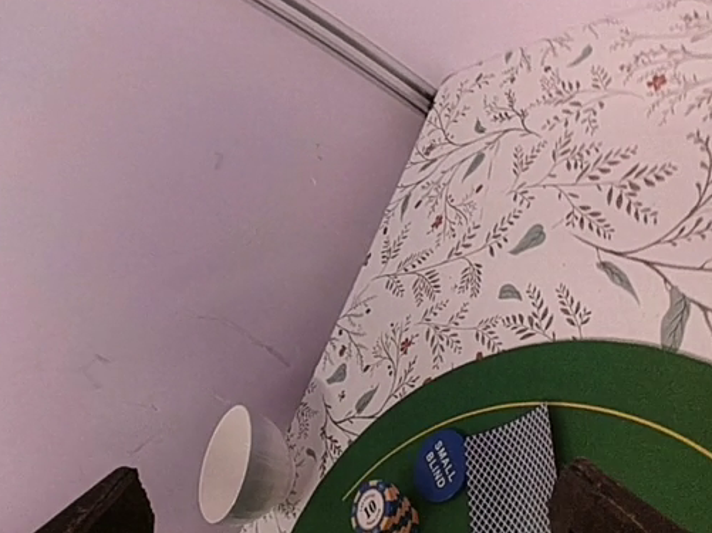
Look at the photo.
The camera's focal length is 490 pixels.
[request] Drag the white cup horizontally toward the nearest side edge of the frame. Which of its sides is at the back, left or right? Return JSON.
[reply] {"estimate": "right"}
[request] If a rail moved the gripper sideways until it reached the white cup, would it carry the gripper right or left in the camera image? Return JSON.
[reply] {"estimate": "left"}
